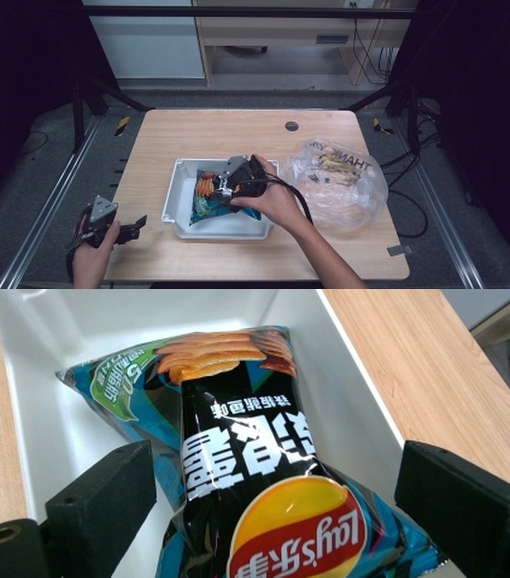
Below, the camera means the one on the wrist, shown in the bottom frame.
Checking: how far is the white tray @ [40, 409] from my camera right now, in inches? 7.0 in.
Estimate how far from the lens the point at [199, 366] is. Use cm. 11.7 cm.
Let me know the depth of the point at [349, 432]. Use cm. 19.5 cm.
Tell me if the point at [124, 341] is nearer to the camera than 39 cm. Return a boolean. True
